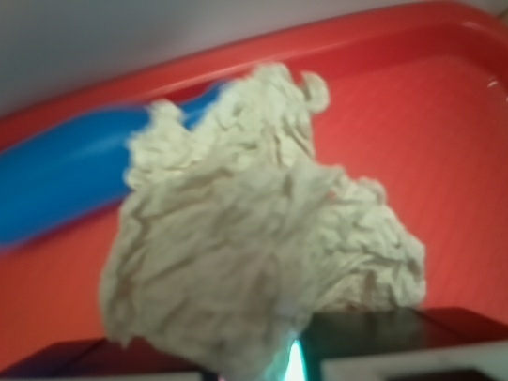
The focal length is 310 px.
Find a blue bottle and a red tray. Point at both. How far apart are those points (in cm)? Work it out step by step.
Blue bottle: pixel (52, 183), depth ≈ 10.8 cm
Red tray: pixel (465, 141), depth ≈ 13.4 cm
Difference in the image plane ≈ 16.9 cm
Depth difference = 13.4 - 10.8 = 2.6 cm
Total distance = √(difference in the image plane² + depth difference²) = √(16.9² + 2.6²) = 17.1 cm
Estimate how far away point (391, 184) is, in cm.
13.2
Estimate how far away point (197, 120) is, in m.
0.096
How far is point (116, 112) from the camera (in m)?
0.112
